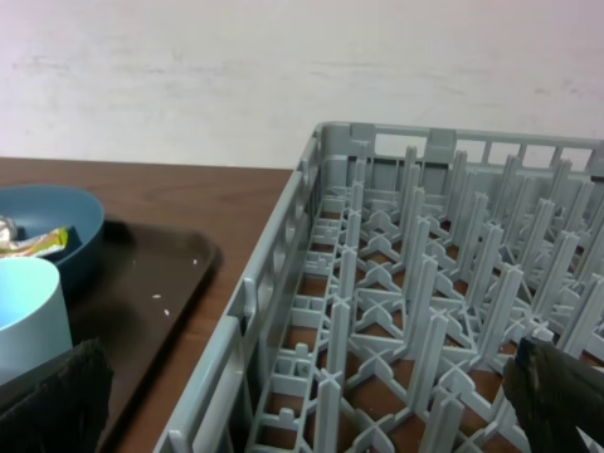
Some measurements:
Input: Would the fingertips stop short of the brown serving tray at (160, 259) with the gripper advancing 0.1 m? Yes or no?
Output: yes
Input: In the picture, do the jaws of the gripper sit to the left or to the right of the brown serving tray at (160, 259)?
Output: right
